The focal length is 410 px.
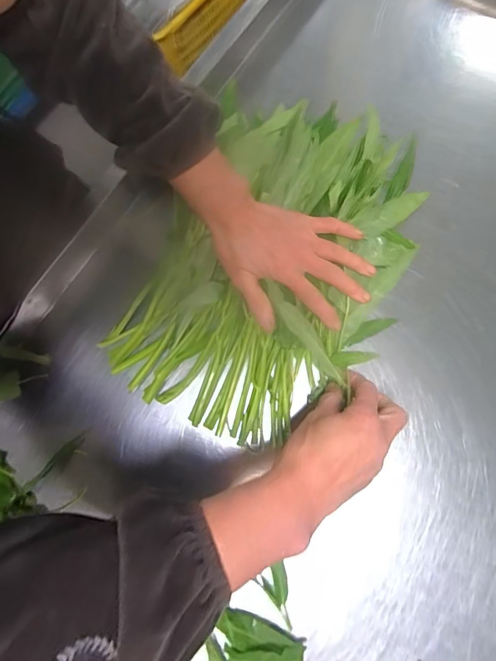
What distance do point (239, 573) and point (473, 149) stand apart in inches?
19.33

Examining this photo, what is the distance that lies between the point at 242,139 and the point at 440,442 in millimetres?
380

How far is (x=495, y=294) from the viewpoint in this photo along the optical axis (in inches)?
16.64

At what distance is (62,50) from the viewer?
0.27 metres

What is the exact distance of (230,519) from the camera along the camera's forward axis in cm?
29.2

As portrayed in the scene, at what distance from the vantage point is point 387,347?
0.42m

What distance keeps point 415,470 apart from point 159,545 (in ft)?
0.86

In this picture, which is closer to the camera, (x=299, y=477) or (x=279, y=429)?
(x=299, y=477)

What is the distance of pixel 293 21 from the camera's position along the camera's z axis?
47.6cm

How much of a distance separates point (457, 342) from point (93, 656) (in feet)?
1.26

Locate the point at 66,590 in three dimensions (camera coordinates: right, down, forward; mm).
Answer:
(-89, 127, 242)

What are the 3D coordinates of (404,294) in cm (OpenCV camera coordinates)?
(17.5, -4.4, 42.8)

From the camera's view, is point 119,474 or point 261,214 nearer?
point 261,214

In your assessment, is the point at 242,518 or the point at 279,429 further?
the point at 279,429

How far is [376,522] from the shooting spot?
16.16 inches

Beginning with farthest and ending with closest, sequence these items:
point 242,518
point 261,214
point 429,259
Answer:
point 429,259 > point 261,214 > point 242,518

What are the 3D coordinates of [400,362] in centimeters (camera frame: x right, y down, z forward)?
(16.3, 2.9, 42.1)

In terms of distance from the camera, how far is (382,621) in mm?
405

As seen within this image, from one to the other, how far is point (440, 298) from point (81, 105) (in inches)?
15.50

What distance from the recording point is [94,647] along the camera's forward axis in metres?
0.24

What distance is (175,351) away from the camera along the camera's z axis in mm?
411

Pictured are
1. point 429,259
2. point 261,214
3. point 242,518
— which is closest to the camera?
point 242,518

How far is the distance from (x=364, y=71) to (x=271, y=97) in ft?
0.43
